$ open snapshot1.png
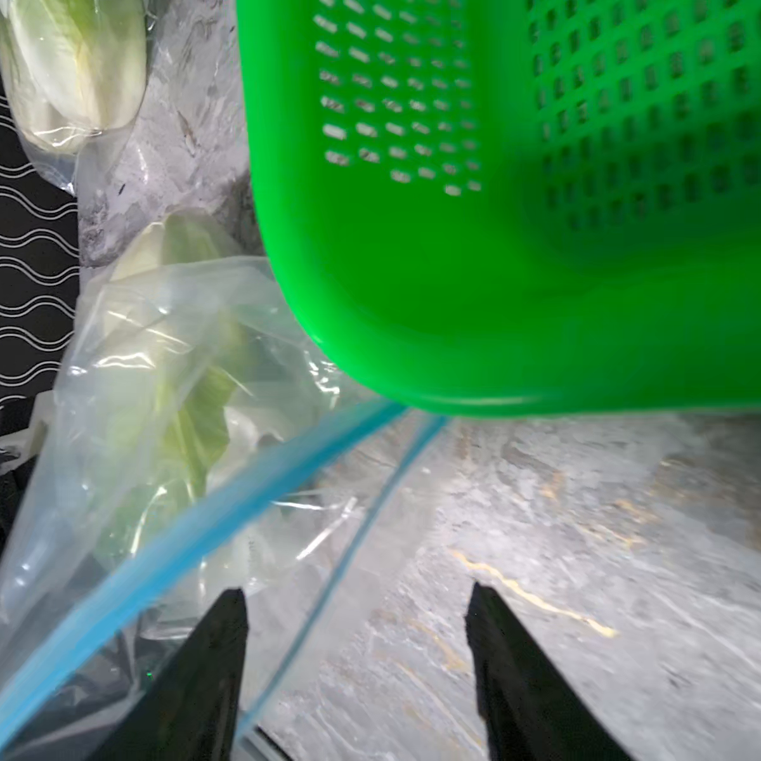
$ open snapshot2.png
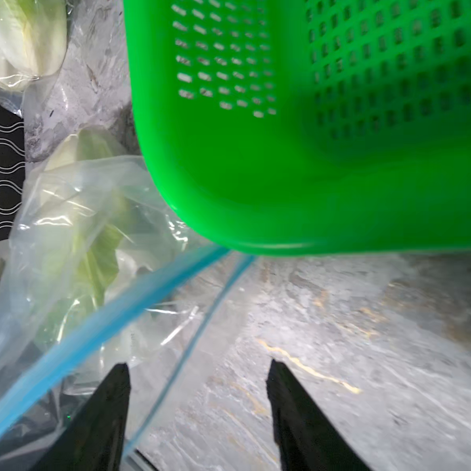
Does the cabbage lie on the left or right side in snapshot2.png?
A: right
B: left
B

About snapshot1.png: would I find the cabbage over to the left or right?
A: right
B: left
B

